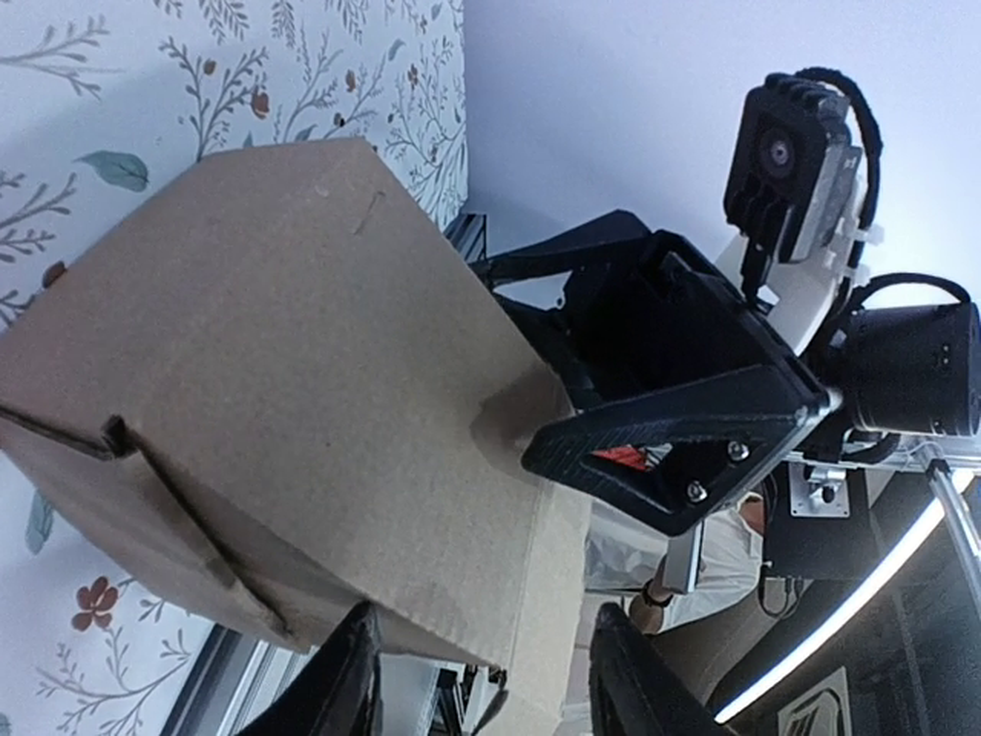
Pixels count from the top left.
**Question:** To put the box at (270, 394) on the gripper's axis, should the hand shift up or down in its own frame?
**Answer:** Shift up.

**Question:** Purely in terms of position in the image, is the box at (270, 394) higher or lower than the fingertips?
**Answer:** The box at (270, 394) is higher in the image.

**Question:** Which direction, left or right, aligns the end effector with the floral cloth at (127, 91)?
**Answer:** Easy: left.

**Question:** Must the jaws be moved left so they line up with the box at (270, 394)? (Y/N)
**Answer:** Y

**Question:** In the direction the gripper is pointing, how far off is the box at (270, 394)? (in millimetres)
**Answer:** Around 13 millimetres to go.

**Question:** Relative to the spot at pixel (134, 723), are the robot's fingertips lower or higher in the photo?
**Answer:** In the photo, the robot's fingertips appear higher than the spot at pixel (134, 723).

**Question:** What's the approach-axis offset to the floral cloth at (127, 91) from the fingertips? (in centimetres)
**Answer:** 7 centimetres along the approach axis.

